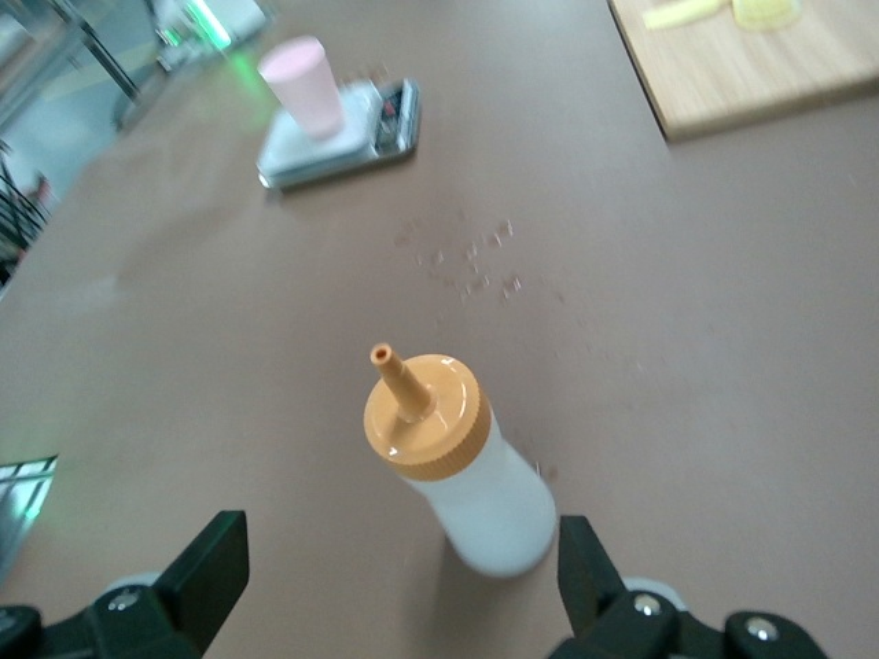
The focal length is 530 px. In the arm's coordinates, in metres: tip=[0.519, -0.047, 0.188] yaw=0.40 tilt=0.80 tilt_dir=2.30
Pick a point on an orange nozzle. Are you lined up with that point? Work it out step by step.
Orange nozzle: at (416, 401)
Going straight down, the gripper lands at: (527, 611)
Gap right in the image ≈ -0.005 m
Gap up in the image ≈ 0.054 m
Image right, in the arm's axes = (cos(yaw), sin(yaw)) = (cos(0.40), sin(0.40)) = (0.921, 0.389)
Image up, in the arm's axes = (-sin(yaw), cos(yaw)) = (-0.389, 0.921)
Move = gap right × image right + gap up × image up = -0.005 × (0.921, 0.389) + 0.054 × (-0.389, 0.921) = (-0.026, 0.048) m
Target = tip + move = (0.519, -0.047) + (-0.026, 0.048) = (0.493, 0.001) m
Distance to move = √((-0.026)² + 0.048²) = 0.055 m
Lined up (within 0.02 m)? 0.055 ≥ 0.02, so no
